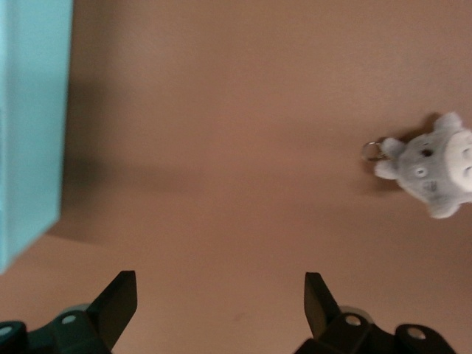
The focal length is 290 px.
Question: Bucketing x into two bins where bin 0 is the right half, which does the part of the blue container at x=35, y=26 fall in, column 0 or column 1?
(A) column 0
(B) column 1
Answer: (B)

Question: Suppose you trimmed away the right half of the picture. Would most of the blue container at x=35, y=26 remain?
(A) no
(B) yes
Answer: (B)

